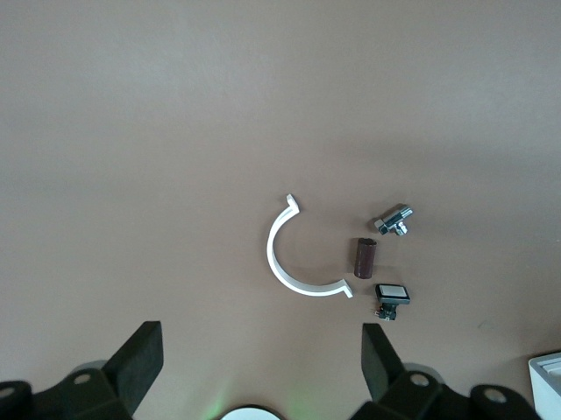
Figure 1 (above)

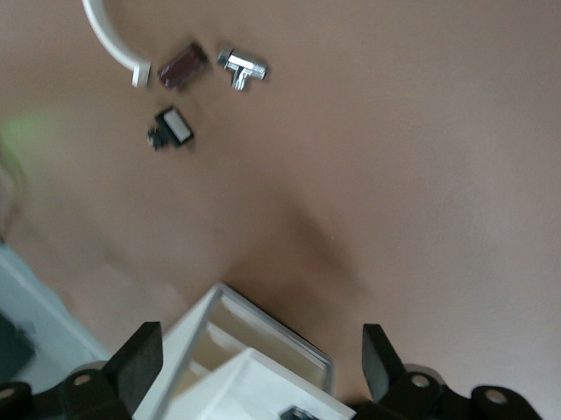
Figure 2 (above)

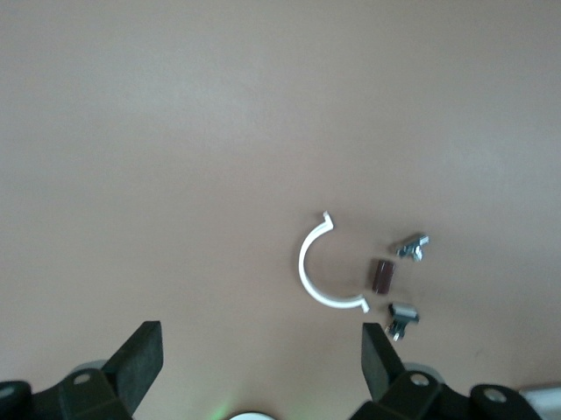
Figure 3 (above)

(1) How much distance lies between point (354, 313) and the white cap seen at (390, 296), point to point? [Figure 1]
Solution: roughly 0.080 meters
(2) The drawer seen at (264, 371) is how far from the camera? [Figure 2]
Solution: Looks like 0.340 meters.
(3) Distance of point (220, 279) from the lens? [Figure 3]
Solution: Close to 0.654 meters.
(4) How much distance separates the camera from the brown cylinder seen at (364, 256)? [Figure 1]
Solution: The depth is 0.543 meters.
